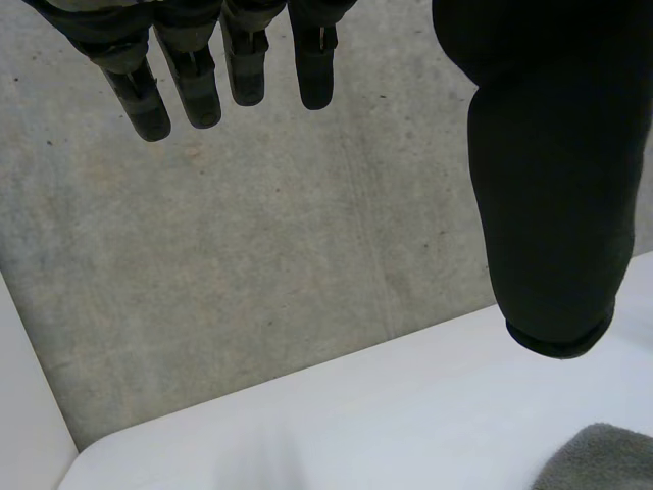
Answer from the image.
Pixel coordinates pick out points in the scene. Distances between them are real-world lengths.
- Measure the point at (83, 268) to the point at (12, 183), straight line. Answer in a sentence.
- Taking depth into account, the point at (83, 268) and the point at (12, 183) are 15.5 cm apart.
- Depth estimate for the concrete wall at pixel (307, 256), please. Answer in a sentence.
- The concrete wall at pixel (307, 256) sits 68.9 cm from the camera.
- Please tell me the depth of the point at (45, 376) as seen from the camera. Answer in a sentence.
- Seen from the camera, the point at (45, 376) lies at a depth of 62.7 cm.
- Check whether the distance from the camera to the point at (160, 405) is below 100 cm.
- Yep
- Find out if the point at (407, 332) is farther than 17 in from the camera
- Yep
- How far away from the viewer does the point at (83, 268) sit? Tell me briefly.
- The point at (83, 268) is at a depth of 61.7 cm.
